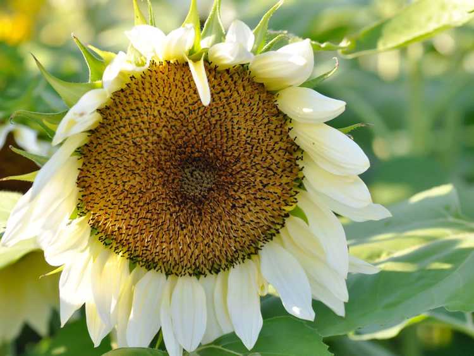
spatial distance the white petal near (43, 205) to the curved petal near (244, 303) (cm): 14
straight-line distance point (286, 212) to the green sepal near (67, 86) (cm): 16
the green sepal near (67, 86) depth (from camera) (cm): 64
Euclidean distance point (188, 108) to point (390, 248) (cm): 17
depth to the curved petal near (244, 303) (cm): 70
